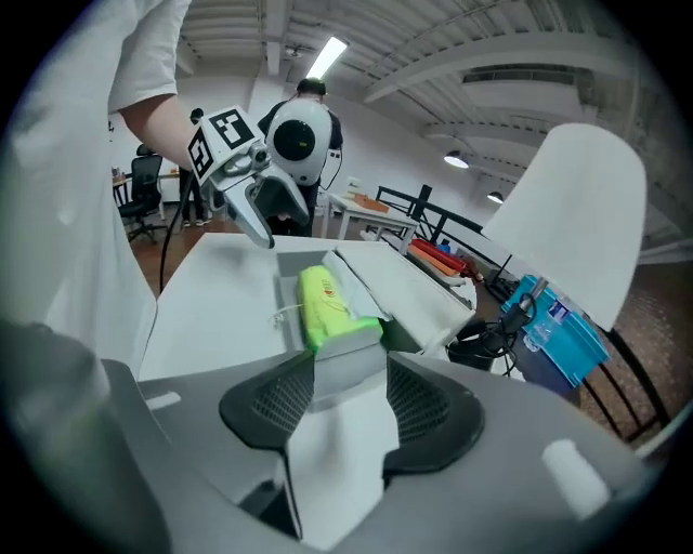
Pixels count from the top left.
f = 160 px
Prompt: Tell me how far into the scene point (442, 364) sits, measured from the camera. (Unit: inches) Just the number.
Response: 3.2

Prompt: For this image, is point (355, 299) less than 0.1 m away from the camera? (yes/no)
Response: no

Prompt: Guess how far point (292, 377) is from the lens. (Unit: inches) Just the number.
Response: 3.2

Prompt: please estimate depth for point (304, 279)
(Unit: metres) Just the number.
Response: 0.235

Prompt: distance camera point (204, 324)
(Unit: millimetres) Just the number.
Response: 182

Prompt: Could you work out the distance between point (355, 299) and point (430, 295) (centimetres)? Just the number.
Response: 13.9

